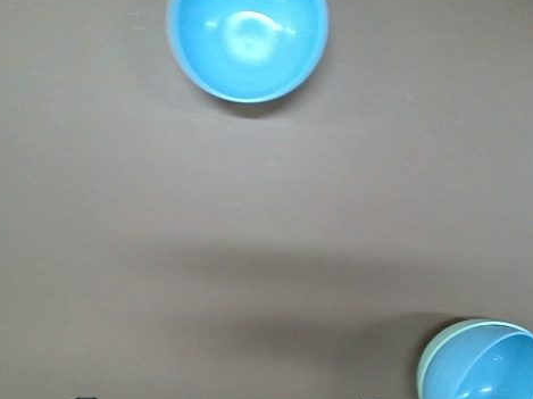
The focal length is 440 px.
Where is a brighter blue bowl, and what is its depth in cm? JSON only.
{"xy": [246, 25], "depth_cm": 42.4}
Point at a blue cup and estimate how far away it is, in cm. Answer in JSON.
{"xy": [485, 380], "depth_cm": 46.0}
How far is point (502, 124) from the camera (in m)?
0.445
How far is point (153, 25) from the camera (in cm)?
43.2
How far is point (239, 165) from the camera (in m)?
0.452
